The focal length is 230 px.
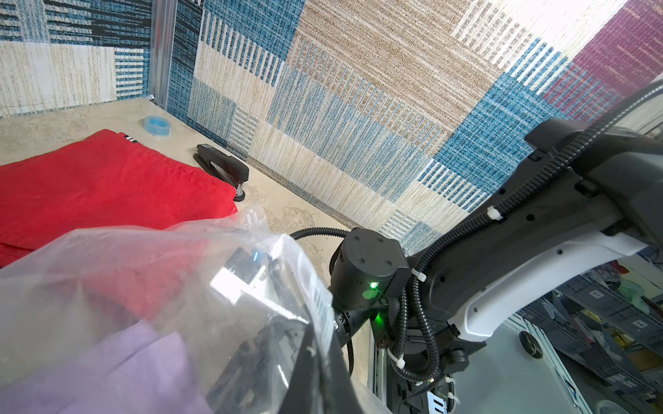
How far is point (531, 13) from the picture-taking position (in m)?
0.396

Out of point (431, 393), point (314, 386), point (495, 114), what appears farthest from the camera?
point (495, 114)

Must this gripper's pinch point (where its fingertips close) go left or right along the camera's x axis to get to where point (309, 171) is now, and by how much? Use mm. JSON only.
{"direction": "left", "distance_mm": 32}

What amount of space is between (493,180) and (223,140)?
2.350 feet

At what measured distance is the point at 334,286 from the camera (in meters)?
0.250

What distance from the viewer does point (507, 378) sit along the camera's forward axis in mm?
502

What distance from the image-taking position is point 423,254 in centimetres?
26.3

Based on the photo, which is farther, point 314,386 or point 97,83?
point 97,83

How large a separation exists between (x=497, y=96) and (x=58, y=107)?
2.916ft

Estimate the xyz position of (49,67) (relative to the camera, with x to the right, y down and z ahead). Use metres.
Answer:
(-0.505, -0.234, 0.430)

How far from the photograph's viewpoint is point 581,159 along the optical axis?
188mm

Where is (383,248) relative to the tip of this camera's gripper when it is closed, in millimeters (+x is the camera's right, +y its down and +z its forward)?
(65, -4, 148)

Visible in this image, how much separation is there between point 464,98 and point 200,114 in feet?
2.198

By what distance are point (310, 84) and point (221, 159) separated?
0.864 ft

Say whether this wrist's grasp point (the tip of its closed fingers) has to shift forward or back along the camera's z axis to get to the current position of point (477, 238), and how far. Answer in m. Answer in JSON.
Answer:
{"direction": "forward", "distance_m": 0.137}

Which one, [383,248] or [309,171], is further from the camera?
[309,171]

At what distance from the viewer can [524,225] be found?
207mm

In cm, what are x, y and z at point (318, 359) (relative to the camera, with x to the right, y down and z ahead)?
(-0.1, 4.7, 7.3)

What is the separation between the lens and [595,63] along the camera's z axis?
1.340ft

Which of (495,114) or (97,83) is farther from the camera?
(97,83)

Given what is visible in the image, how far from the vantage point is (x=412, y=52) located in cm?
46.3

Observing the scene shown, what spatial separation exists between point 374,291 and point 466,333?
13.3 cm

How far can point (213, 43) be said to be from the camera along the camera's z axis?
572 millimetres

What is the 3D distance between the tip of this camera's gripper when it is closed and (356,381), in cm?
32.2

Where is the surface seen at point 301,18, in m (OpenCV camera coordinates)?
(-0.040, -0.366, 0.495)

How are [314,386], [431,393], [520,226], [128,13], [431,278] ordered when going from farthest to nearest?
[128,13], [431,393], [431,278], [520,226], [314,386]

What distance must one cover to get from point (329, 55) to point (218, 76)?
30.0 centimetres
